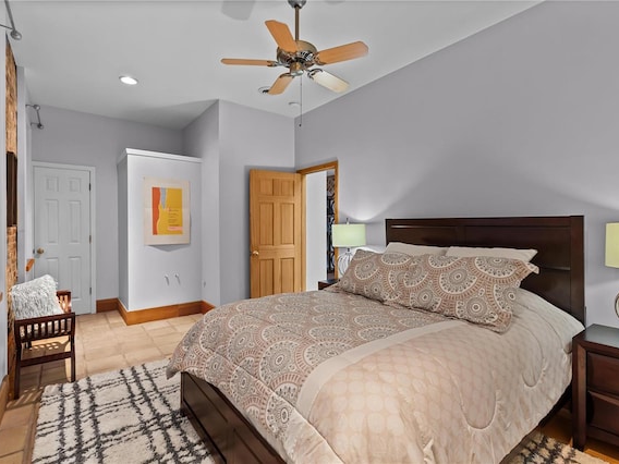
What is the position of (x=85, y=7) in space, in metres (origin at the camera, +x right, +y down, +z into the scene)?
(-1.62, -1.62, 2.49)

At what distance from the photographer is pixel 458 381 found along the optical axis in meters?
1.37

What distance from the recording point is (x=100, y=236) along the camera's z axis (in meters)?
4.95

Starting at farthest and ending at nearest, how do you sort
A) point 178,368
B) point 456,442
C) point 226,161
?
point 226,161 > point 178,368 > point 456,442

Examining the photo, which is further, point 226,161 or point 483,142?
point 226,161

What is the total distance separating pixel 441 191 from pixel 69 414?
10.8ft

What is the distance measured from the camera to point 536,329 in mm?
1948

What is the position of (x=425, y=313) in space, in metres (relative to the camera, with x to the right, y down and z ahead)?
(0.69, 0.48, 2.11)

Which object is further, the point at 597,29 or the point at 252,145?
the point at 252,145

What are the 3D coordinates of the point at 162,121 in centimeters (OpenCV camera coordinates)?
(-220, -166, 519)

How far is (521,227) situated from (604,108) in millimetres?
870

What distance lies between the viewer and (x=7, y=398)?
7.85 feet

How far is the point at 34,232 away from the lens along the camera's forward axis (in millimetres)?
4463

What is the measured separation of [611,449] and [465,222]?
5.28 feet

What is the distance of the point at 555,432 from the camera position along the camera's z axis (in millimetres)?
2140

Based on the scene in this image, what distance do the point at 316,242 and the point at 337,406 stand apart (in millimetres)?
4333

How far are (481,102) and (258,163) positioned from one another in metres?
2.77

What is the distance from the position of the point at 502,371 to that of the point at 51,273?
527 cm

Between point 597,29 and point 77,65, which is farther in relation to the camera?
point 77,65

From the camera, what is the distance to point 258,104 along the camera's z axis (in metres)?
4.47

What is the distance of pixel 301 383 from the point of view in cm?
134

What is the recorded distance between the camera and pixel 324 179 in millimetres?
5624

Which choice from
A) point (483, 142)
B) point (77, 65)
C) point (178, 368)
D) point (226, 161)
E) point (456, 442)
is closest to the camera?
point (456, 442)
